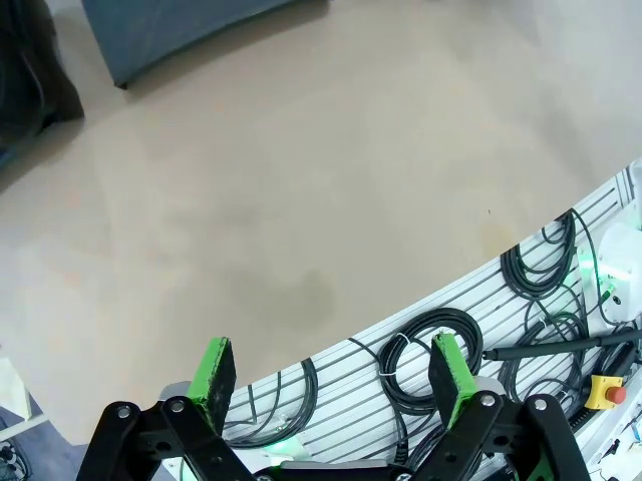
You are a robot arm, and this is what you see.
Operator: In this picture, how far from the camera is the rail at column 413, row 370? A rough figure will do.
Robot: The range from the camera to the rail at column 413, row 370 is 21in.
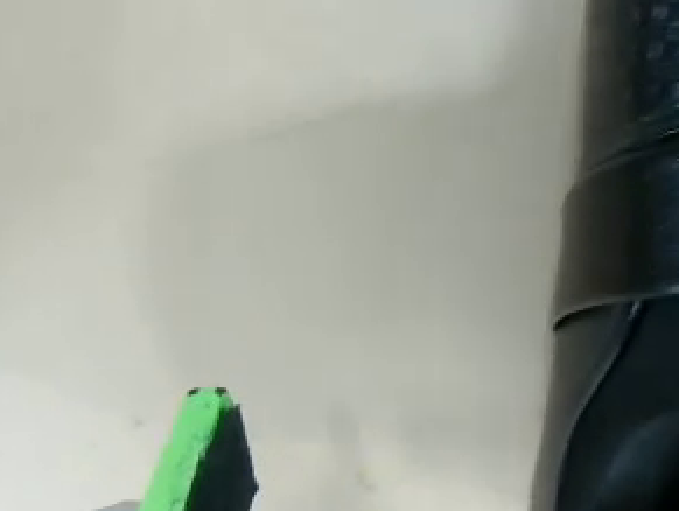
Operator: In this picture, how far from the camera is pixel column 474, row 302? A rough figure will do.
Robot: The range from the camera to pixel column 474, row 302 is 9in.
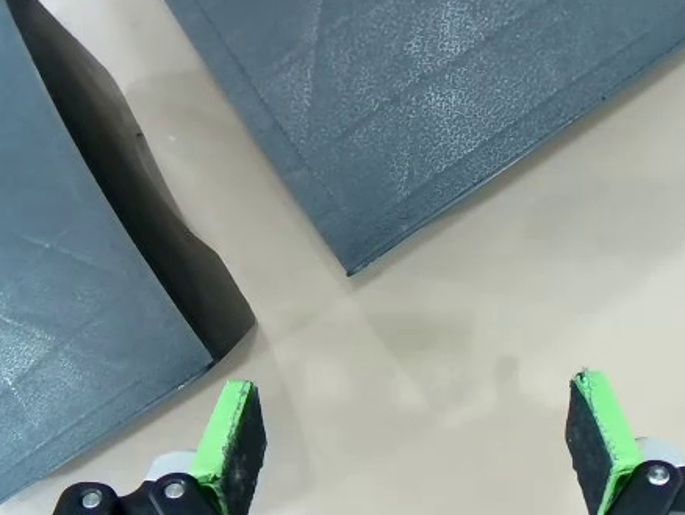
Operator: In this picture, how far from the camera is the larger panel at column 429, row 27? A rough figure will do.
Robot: The range from the camera to the larger panel at column 429, row 27 is 7in.
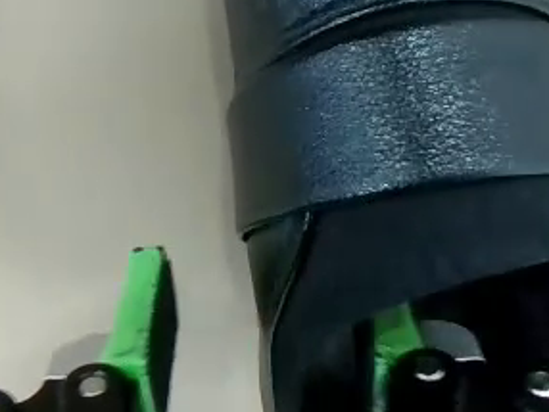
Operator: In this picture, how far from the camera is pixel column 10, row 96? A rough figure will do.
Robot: The range from the camera to pixel column 10, row 96 is 7in.
